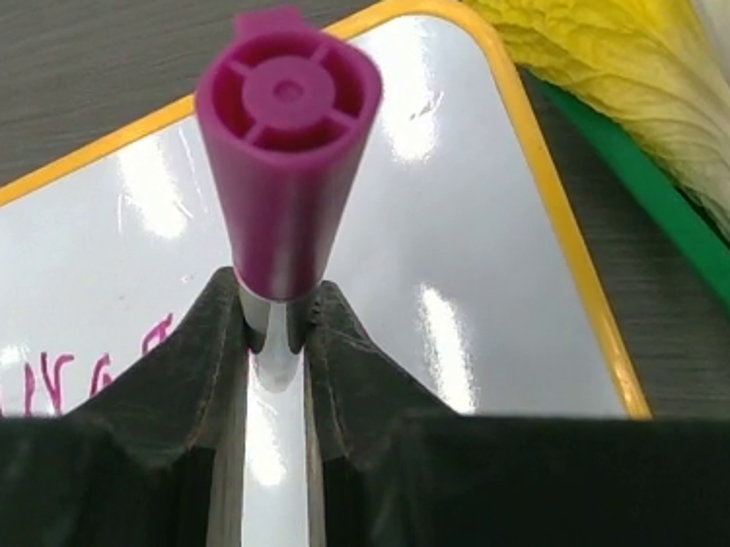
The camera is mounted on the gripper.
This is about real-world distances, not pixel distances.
Between the spot at 45,335 and the spot at 427,464, the distance is 9.7in.
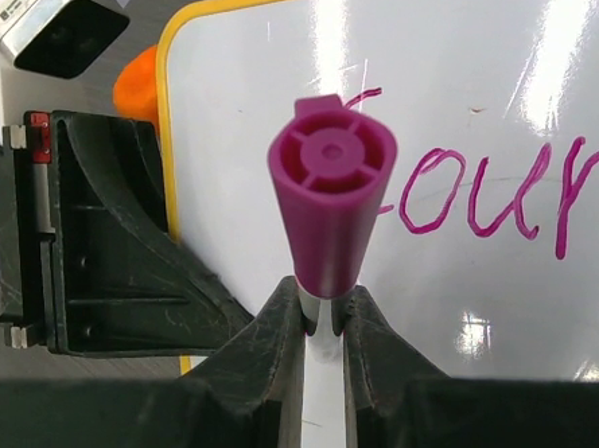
Between the spot at 366,358 and the spot at 570,73, the distance is 4.3in.
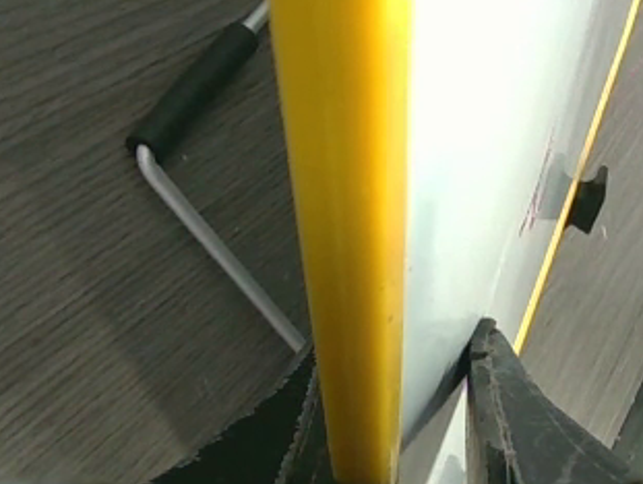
Between the spot at 348,263 and the spot at 232,13, the distance is 7.5in.
